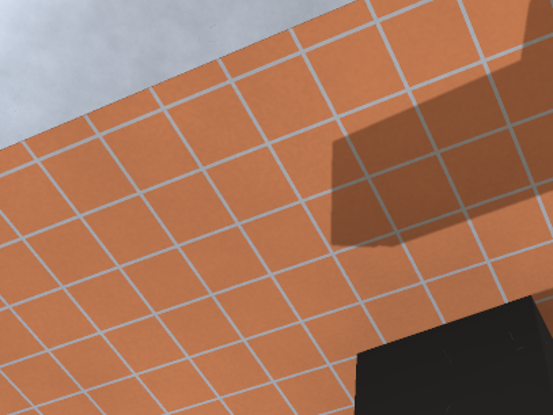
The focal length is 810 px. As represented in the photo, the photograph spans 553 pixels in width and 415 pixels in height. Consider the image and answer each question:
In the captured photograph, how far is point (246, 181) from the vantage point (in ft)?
0.44

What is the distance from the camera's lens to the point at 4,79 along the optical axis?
3.368 feet

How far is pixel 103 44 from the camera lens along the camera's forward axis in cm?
98.2

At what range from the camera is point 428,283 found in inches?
5.59

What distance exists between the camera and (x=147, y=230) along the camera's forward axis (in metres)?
0.14

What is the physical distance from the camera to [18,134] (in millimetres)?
1071
